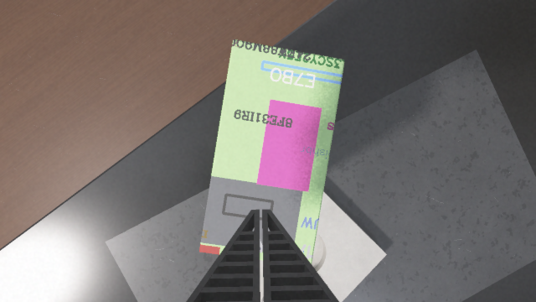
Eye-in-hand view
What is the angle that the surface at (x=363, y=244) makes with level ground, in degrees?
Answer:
0
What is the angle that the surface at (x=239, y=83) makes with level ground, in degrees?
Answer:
0
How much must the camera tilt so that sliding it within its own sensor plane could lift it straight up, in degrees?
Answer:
85
